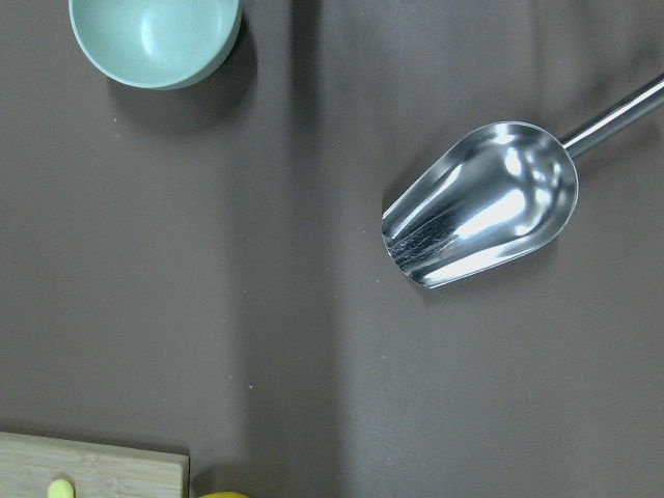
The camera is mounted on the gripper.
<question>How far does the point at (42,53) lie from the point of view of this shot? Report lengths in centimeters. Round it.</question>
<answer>43 cm</answer>
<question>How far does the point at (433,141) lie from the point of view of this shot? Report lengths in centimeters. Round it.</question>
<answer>39 cm</answer>
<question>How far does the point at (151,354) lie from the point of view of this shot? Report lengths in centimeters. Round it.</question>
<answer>43 cm</answer>
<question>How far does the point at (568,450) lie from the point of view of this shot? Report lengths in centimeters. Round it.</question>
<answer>39 cm</answer>
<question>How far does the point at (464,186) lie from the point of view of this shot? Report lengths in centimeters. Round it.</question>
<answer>37 cm</answer>
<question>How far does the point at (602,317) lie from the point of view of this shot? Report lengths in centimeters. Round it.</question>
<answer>38 cm</answer>
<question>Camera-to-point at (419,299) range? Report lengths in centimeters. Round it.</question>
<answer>40 cm</answer>
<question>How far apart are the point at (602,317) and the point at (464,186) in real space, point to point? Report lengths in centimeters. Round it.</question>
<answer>15 cm</answer>
